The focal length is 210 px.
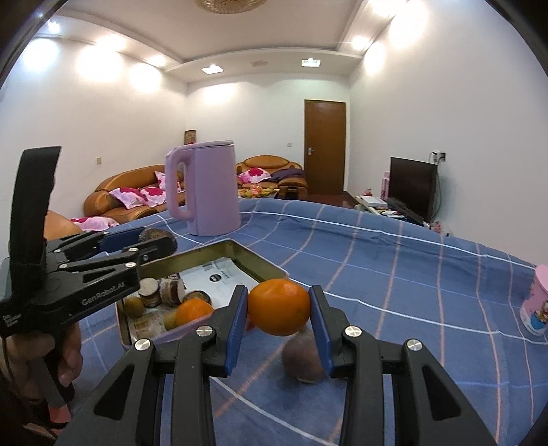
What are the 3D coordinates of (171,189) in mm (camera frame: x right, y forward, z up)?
(-218, 391, 97)

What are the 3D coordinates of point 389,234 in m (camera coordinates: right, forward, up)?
(0.216, 0.359, 0.003)

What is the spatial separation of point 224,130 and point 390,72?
3.434 m

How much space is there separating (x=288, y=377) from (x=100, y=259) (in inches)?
7.33

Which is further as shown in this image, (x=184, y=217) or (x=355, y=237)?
(x=184, y=217)

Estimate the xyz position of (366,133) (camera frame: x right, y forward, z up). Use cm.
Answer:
(146.3, 290.3, 166.1)

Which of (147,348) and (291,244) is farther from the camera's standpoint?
(291,244)

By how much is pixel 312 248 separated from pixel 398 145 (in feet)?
7.389

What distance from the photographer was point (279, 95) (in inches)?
145.79

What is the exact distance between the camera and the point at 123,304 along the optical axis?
0.704ft

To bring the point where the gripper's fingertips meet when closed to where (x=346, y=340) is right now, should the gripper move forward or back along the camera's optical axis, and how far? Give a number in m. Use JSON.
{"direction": "back", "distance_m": 0.058}

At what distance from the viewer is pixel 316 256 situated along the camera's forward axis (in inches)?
14.99

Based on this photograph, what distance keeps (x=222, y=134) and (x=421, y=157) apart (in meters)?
3.853

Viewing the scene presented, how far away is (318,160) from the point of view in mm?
4171

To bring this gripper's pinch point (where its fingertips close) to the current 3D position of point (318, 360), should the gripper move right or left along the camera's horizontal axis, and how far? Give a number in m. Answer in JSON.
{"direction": "right", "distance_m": 0.032}

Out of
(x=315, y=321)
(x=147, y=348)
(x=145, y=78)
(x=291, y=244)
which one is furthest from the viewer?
(x=145, y=78)

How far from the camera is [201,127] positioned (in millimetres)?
3999

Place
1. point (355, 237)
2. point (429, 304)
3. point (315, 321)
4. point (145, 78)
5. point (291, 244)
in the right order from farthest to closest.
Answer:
point (145, 78), point (291, 244), point (355, 237), point (429, 304), point (315, 321)

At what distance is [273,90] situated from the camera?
365.8cm

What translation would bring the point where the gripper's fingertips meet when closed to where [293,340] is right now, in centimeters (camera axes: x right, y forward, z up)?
(1.3, 3.4, -5.2)

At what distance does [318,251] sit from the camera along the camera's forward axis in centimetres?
39.3

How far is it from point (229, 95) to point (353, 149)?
2839 mm

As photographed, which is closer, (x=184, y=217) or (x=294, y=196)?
(x=184, y=217)

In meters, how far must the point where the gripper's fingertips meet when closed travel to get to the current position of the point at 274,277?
0.142

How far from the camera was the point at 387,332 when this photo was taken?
8.04 inches

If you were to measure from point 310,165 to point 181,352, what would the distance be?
448.7 cm

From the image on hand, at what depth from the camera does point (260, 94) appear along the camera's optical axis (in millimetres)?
3703
